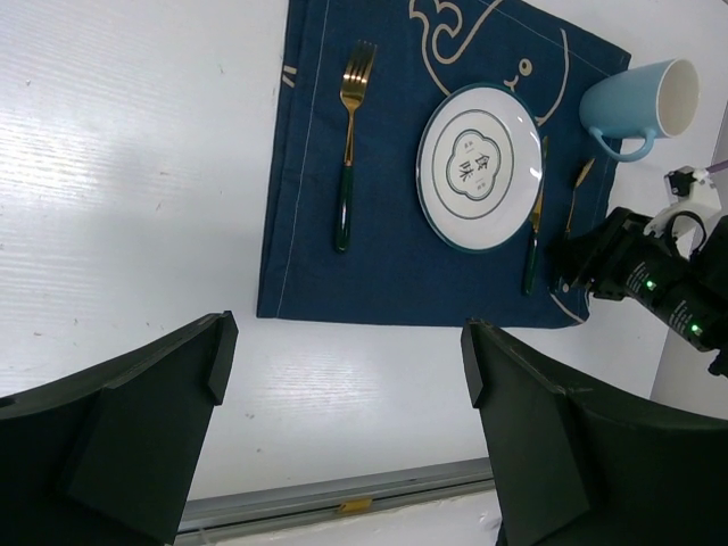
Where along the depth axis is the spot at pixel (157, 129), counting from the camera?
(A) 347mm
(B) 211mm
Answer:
(A) 347mm
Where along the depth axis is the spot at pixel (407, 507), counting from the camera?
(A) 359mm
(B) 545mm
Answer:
(B) 545mm
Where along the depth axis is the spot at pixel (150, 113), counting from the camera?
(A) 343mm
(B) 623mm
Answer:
(A) 343mm
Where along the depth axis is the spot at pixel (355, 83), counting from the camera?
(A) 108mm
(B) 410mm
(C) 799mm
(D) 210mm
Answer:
(B) 410mm
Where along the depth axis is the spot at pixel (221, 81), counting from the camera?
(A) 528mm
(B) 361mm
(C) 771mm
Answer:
(B) 361mm
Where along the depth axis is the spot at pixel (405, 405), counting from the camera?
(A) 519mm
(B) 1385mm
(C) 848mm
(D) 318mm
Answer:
(A) 519mm
